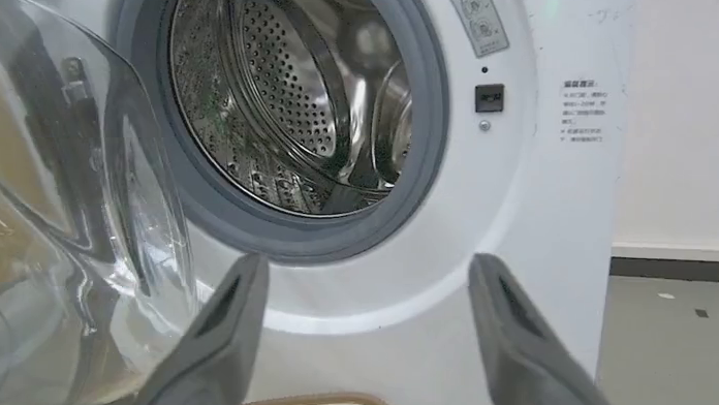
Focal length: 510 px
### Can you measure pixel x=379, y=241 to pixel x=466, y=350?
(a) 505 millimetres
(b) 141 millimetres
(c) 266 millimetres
b

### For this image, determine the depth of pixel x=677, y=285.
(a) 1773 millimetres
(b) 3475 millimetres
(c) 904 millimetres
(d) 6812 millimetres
c

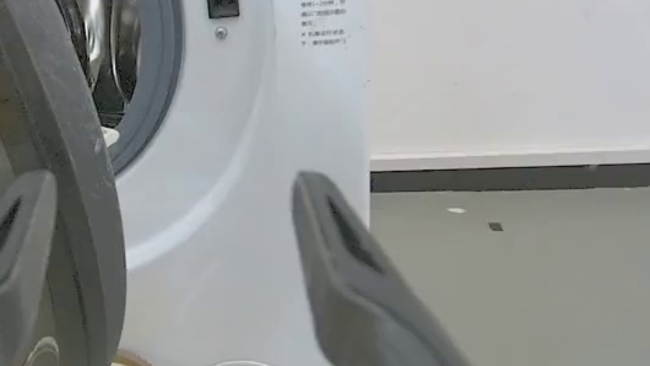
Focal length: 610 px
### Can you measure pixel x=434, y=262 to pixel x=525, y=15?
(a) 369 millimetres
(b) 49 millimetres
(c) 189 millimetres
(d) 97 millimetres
a

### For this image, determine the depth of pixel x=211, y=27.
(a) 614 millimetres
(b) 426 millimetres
b

